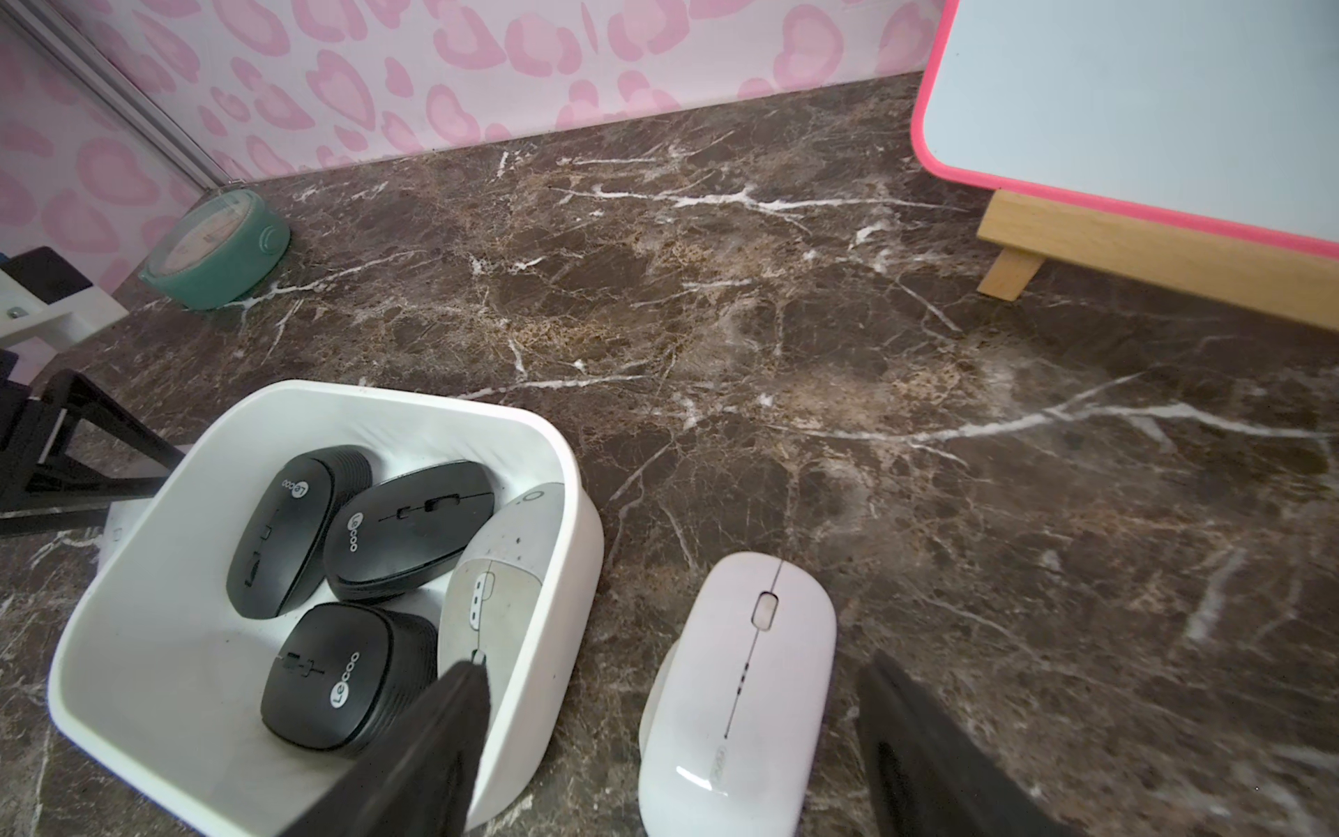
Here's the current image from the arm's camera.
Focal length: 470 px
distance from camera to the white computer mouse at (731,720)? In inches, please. 6.6 inches
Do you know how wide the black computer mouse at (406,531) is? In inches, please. 2.2 inches
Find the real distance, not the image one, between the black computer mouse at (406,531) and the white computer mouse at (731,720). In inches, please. 7.1 inches
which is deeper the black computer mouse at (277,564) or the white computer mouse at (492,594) The black computer mouse
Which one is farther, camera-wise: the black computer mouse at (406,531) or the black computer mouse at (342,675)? The black computer mouse at (406,531)
